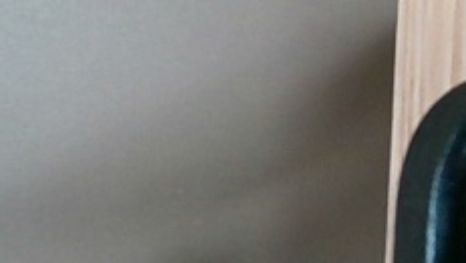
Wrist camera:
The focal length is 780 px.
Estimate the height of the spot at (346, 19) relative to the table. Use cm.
It's 0.0 cm up.
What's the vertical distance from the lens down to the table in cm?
The camera is at 34.3 cm.
